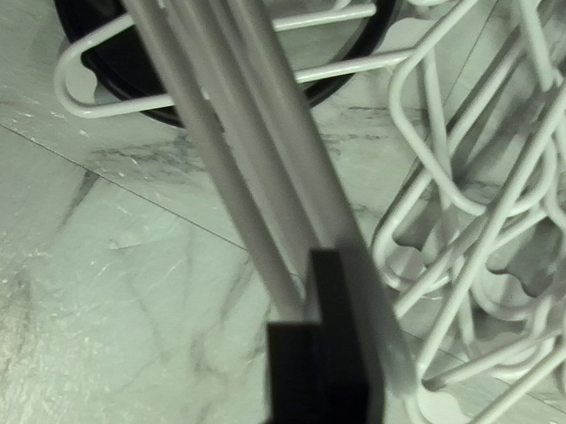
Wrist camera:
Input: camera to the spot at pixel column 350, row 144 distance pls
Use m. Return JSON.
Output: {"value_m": 0.39}
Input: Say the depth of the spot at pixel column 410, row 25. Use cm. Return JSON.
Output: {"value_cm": 39}
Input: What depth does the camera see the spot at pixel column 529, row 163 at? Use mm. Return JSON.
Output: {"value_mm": 369}
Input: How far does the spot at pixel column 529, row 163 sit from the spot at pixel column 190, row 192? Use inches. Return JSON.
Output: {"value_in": 6}
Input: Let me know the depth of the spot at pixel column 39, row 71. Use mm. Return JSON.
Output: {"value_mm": 401}
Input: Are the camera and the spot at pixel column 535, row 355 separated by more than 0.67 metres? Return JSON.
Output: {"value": false}
